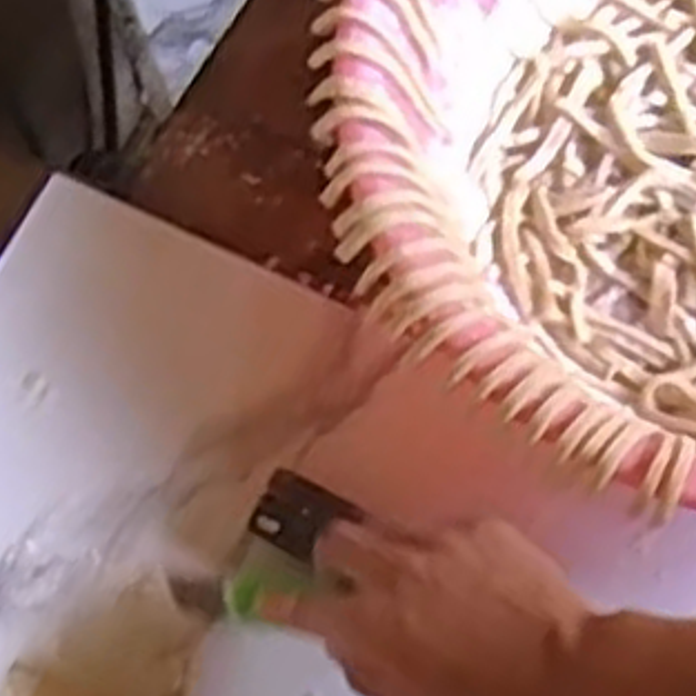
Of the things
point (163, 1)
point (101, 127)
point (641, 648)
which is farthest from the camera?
point (163, 1)

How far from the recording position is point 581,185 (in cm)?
73.0

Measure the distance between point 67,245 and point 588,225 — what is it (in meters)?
0.26

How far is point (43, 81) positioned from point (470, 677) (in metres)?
0.94

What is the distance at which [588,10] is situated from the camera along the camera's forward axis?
78.0cm

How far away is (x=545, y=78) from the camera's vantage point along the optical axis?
75.6 centimetres

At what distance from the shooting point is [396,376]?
27.14 inches

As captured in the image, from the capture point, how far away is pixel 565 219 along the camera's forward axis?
72.4 centimetres

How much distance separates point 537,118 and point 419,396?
6.59 inches

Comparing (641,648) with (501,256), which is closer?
(641,648)

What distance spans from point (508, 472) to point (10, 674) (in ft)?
0.83

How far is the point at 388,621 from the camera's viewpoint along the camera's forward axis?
0.52 meters

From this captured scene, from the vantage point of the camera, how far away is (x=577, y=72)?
0.76 meters

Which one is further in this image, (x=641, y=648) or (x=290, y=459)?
(x=290, y=459)

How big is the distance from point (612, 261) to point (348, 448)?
0.538 feet

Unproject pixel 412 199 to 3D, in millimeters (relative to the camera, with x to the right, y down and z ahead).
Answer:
(28, -64, 624)

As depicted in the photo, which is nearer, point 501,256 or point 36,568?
point 36,568

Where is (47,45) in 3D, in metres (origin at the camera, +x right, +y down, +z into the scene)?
(-0.269, -0.269, 1.293)

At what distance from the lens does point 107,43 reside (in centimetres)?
134.6

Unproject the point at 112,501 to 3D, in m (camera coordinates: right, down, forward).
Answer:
(-0.112, 0.073, 0.665)

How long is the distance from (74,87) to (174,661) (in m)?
0.83

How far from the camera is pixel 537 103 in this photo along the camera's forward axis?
75.2cm

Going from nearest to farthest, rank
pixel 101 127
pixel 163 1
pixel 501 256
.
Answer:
pixel 501 256 < pixel 101 127 < pixel 163 1
